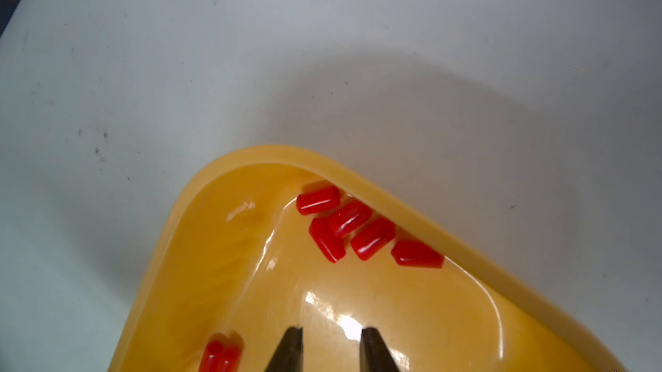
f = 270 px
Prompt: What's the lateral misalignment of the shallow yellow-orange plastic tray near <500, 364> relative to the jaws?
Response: It comes to 81 mm right.

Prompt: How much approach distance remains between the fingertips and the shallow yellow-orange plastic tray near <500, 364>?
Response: About 16 mm, forward only.

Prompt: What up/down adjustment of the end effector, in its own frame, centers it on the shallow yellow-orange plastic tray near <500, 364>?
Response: It's 36 mm down in the gripper's frame.

